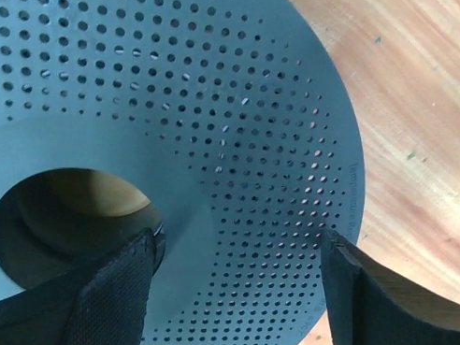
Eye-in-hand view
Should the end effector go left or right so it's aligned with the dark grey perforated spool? left
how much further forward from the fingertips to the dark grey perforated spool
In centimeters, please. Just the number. 1.5
